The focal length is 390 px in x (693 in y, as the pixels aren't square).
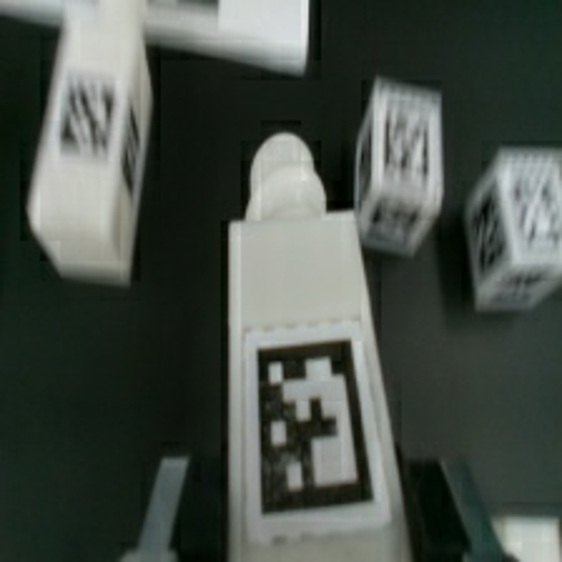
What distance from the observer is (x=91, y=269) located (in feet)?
0.55

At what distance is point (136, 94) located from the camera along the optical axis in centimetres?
17.0

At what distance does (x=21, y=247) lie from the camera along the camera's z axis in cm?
16.8

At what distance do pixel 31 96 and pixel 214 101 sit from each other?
8.2 centimetres

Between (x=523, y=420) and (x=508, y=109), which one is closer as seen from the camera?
(x=523, y=420)

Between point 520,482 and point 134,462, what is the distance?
0.534 feet

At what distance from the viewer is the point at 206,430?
0.536ft

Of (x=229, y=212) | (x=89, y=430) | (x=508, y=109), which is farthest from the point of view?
(x=508, y=109)

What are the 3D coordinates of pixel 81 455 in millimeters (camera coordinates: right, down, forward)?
(-80, 40, 157)

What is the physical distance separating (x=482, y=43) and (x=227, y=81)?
0.14 meters

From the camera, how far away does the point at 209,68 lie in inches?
7.62

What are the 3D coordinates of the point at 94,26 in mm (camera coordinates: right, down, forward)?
(-77, -57, 161)

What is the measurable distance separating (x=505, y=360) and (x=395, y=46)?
102mm

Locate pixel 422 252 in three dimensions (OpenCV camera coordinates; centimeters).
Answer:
(6.5, -0.7, 18.8)

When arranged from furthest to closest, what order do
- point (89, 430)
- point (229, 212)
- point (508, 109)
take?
point (508, 109)
point (229, 212)
point (89, 430)

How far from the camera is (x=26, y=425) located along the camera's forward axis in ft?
0.52

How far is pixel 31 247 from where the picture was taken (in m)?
0.17

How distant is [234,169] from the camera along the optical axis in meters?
0.18

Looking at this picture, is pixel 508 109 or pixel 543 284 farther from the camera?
pixel 508 109

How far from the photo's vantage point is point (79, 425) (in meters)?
0.16

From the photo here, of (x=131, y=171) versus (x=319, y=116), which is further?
(x=319, y=116)

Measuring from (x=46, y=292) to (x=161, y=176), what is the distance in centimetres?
5.5
